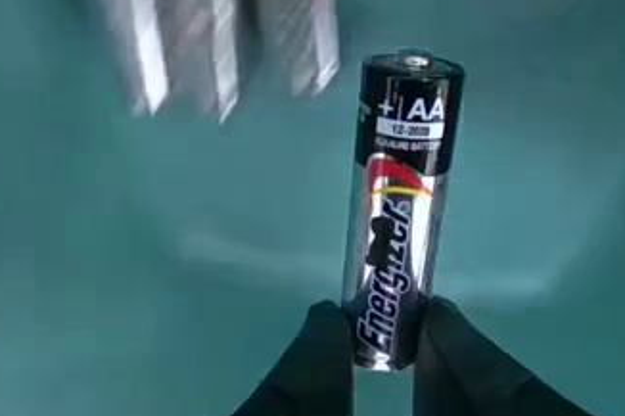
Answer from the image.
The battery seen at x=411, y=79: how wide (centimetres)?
1.3
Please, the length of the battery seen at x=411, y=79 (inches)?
1.9
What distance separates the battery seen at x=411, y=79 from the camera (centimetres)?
8.3
